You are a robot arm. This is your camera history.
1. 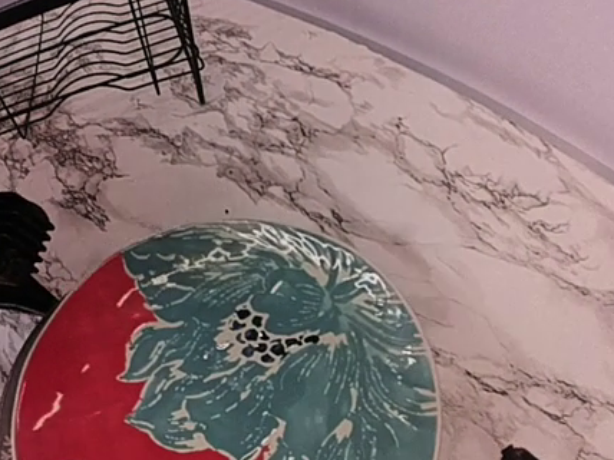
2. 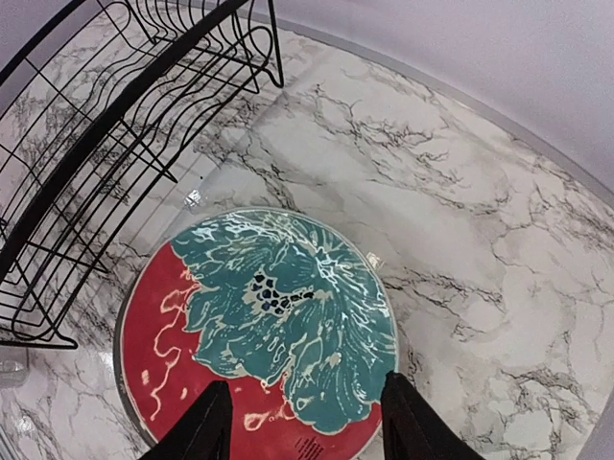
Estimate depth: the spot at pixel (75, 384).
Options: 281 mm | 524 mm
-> 281 mm
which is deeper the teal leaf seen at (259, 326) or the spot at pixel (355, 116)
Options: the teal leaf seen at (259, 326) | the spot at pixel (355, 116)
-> the spot at pixel (355, 116)
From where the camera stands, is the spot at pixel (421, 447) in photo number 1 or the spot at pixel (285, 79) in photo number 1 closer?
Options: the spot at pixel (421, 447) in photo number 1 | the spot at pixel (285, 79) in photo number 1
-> the spot at pixel (421, 447) in photo number 1
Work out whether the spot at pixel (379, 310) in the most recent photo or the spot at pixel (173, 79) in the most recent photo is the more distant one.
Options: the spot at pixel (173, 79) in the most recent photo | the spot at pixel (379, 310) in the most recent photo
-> the spot at pixel (173, 79) in the most recent photo
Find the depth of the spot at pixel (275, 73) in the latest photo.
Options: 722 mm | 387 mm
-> 387 mm
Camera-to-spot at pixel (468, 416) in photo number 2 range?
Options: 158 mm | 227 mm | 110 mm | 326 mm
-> 227 mm
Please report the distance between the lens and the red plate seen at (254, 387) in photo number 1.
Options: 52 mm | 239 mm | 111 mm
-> 239 mm
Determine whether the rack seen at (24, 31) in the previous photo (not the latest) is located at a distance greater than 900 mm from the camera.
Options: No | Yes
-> No
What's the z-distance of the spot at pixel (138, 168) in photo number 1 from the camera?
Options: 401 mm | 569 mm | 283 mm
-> 401 mm
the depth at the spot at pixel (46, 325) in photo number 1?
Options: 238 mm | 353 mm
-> 238 mm
